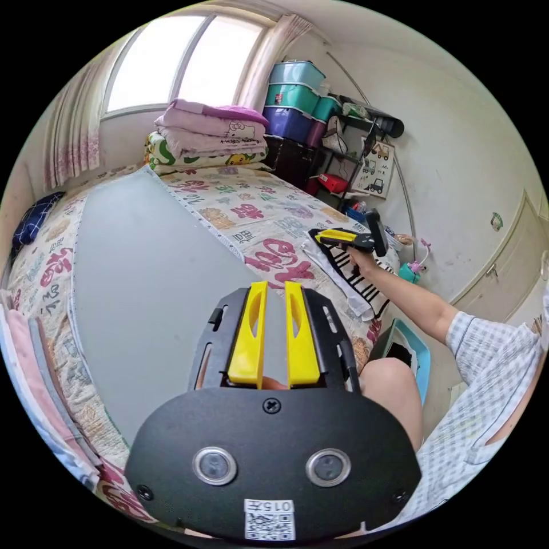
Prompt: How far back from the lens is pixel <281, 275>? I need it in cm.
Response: 48.4 centimeters

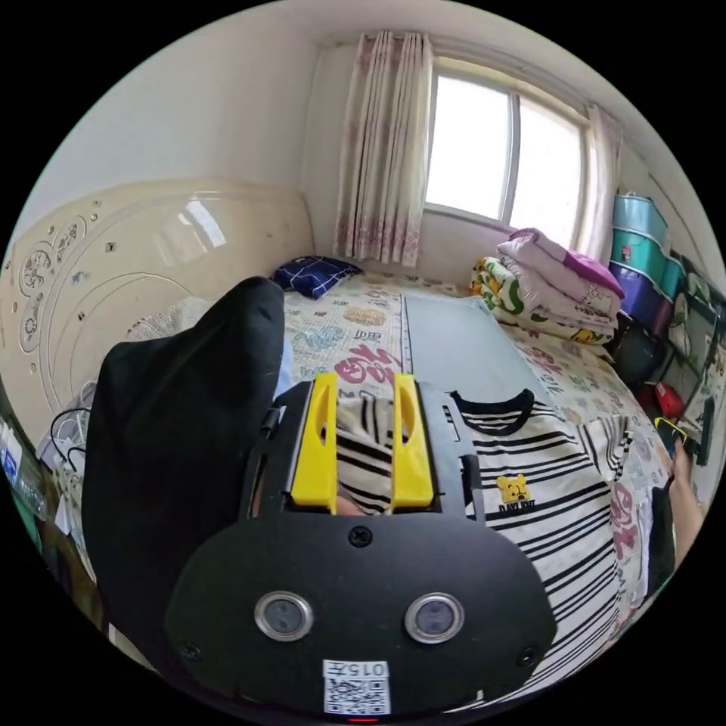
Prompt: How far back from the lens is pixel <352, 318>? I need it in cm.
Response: 85.3 centimeters

